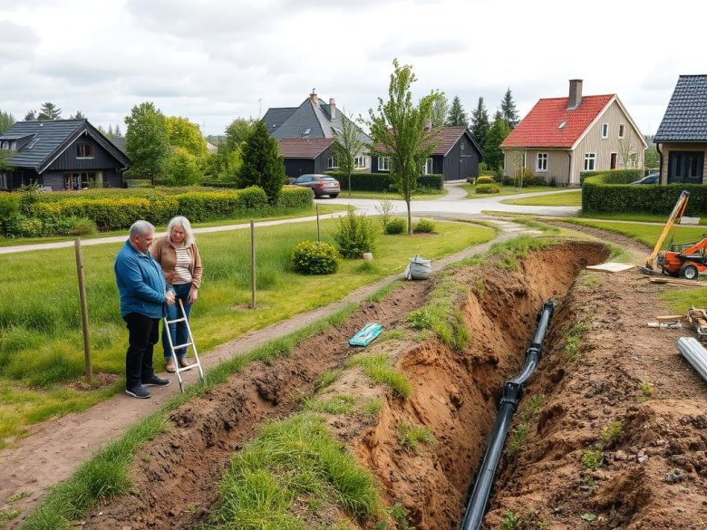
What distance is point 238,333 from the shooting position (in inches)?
412

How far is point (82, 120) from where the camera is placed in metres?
41.2

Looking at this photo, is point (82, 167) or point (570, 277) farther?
point (82, 167)

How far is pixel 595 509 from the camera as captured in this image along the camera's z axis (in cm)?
559

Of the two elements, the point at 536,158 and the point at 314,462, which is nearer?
the point at 314,462

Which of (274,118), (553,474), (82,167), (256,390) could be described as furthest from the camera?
(274,118)

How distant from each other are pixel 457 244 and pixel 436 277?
18.1 ft

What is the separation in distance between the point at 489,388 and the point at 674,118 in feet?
75.0

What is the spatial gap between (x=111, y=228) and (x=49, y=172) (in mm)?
21923

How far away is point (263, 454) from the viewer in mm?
6031

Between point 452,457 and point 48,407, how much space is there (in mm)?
4928

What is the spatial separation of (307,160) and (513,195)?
1919cm

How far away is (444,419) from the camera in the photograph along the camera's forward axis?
29.1 feet

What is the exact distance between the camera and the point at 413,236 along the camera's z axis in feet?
70.8

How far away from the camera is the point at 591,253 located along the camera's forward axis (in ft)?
58.6

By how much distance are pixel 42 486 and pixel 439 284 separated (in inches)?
331

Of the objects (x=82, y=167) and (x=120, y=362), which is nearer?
(x=120, y=362)

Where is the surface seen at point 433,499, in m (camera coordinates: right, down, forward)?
(0.90, 2.62, 7.23)

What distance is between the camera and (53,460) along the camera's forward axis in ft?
21.1

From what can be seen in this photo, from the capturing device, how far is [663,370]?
314 inches

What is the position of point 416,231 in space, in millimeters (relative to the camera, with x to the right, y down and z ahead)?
(2187, -1160, 22464)

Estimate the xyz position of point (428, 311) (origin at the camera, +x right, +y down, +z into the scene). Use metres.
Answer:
(1.25, 0.77, 10.82)

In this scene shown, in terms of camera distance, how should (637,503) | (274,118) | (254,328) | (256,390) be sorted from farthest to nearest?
(274,118) → (254,328) → (256,390) → (637,503)
